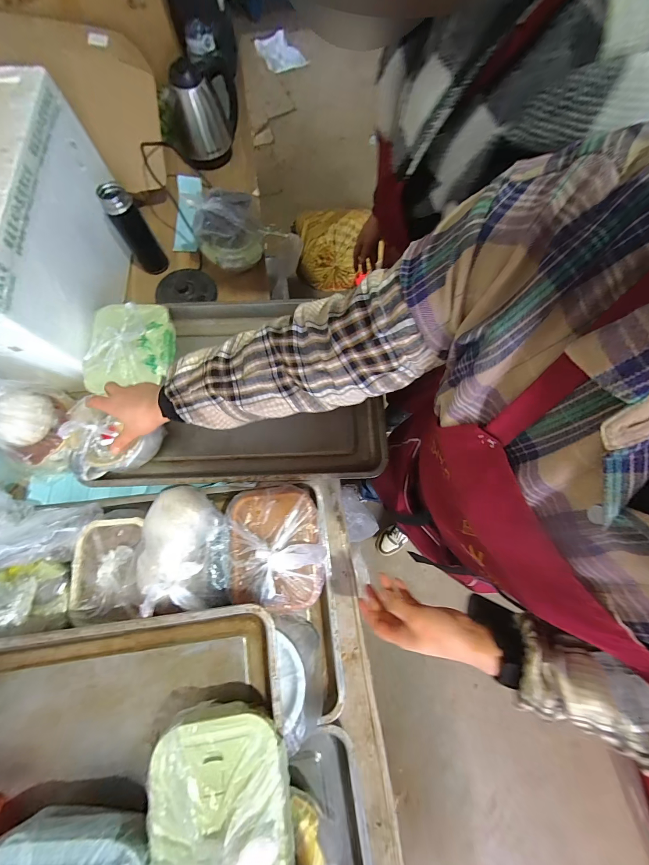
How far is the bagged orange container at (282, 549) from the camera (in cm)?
50.6
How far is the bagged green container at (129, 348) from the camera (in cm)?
57.9
